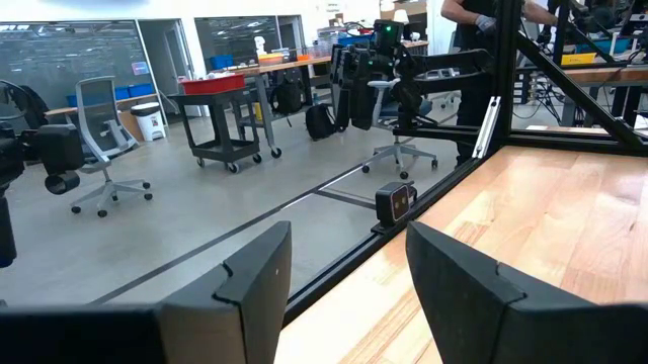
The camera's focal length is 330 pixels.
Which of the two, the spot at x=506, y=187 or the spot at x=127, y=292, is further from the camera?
the spot at x=127, y=292
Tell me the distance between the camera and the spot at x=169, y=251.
2.20 meters
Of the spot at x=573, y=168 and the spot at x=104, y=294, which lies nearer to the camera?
the spot at x=573, y=168
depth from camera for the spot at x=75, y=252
2.35 meters
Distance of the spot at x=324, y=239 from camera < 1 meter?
no
